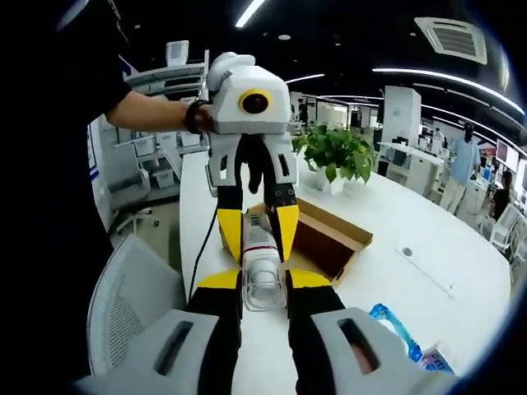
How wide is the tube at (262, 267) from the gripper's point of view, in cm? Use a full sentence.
Edge to edge, the tube at (262, 267) spans 3cm.

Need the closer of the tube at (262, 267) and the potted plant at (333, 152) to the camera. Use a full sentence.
Looking at the tube at (262, 267) and the potted plant at (333, 152), the camera sits closer to the tube.

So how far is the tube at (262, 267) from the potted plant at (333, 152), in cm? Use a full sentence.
The distance from the tube at (262, 267) to the potted plant at (333, 152) is 62cm.

